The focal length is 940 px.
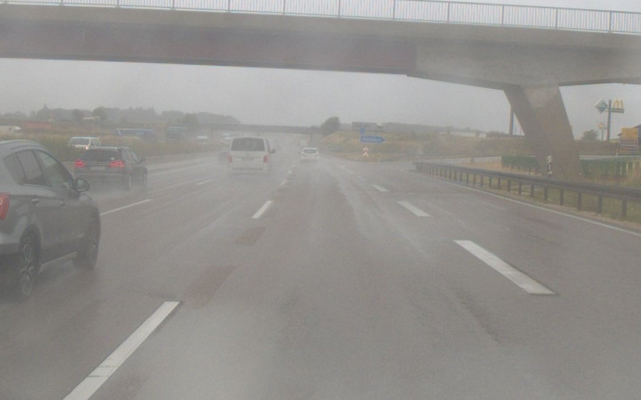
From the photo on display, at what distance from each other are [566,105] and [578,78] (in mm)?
1327

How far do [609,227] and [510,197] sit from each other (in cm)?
1175

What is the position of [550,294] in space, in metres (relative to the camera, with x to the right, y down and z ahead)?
(2.54, 0.99, 10.38)

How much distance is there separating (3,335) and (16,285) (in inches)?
45.2

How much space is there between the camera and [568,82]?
4429 centimetres

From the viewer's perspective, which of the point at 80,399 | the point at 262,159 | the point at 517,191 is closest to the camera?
the point at 80,399

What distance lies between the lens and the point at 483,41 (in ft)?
138

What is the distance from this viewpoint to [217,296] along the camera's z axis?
986 cm

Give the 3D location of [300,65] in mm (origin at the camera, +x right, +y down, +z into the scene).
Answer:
(-988, -6377, 46407)

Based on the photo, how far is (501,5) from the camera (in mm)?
42241

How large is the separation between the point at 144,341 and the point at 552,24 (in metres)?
37.8

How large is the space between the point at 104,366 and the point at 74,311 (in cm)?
194

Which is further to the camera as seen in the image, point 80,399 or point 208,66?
point 208,66

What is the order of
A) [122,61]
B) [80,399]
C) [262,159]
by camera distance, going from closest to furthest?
[80,399], [262,159], [122,61]

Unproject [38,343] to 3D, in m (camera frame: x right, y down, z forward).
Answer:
(-2.19, 1.06, 7.47)

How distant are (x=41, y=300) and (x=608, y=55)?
1537 inches

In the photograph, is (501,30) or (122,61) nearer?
(501,30)

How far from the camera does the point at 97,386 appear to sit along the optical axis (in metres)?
6.10

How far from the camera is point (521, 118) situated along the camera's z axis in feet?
155

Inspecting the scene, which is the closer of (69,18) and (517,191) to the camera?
(517,191)

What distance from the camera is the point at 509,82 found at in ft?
143

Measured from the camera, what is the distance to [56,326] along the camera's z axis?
8198 mm

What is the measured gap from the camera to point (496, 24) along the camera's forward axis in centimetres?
4234
